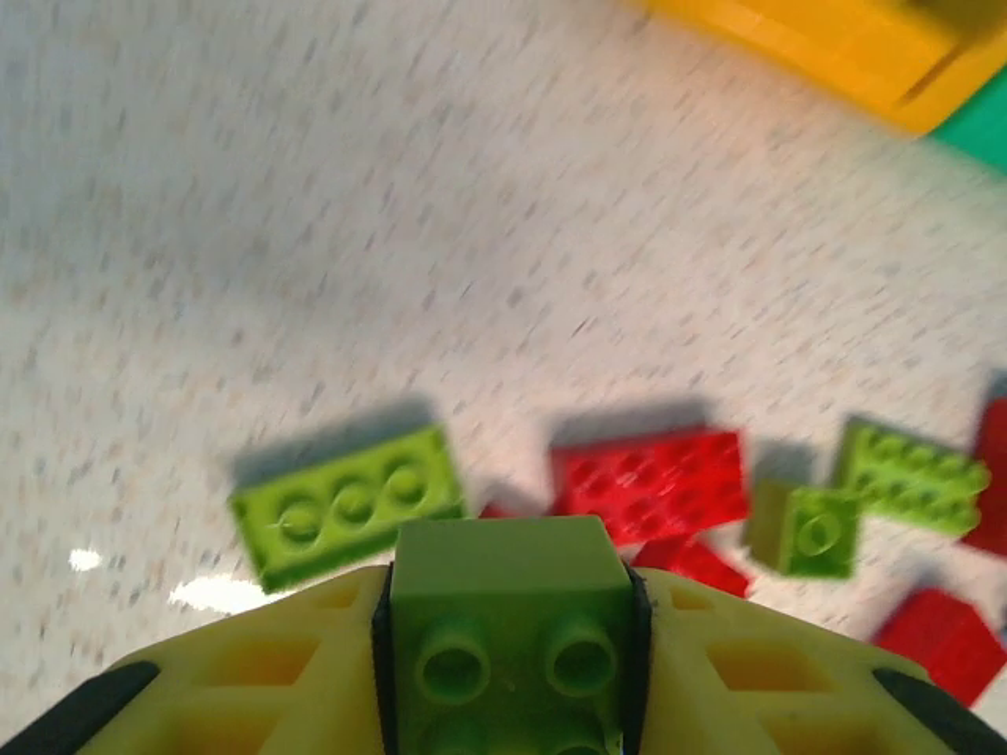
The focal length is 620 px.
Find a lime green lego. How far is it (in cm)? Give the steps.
Position in the image: (323, 518)
Edges: (247, 544), (455, 474)
Apparent span = √((455 − 247)² + (544 − 474)²) = 219 px
Physical span ≈ 6.2 cm
Depth = focal length × physical span / apparent span = 620 × 6.2 / 219 = 17.6 cm
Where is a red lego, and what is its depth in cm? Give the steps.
Position in the image: (672, 483)
Edges: (556, 501), (741, 475)
Apparent span = √((741 − 556)² + (501 − 475)²) = 187 px
Physical span ≈ 6.4 cm
Depth = focal length × physical span / apparent span = 620 × 6.4 / 187 = 21.2 cm
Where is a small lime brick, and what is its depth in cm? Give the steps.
Position in the image: (803, 527)
Edges: (796, 576), (809, 488)
Apparent span = √((809 − 796)² + (576 − 488)²) = 89 px
Physical span ≈ 3.1 cm
Depth = focal length × physical span / apparent span = 620 × 3.1 / 89 = 21.6 cm
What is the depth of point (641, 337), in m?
0.21
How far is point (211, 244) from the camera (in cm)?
17.6
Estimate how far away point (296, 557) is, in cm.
17.6
